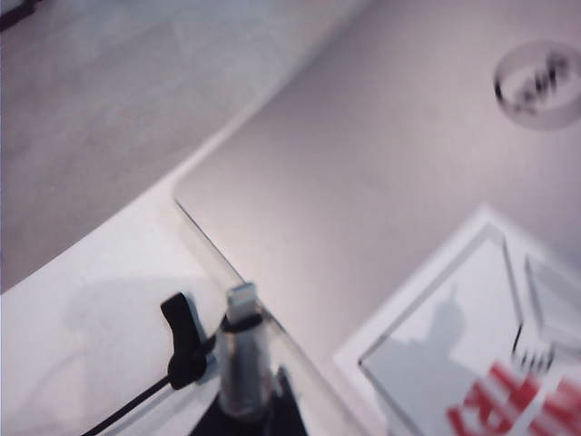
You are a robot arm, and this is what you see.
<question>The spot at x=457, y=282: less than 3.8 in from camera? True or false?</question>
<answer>false</answer>
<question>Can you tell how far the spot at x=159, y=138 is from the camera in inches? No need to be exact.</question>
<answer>51 in</answer>
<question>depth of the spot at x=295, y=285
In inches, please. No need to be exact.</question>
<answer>7 in</answer>
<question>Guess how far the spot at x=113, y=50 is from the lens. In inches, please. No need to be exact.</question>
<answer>62 in</answer>
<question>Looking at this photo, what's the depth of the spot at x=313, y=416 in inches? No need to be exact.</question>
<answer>7 in</answer>
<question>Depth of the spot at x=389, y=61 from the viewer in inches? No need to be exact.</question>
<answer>9 in</answer>
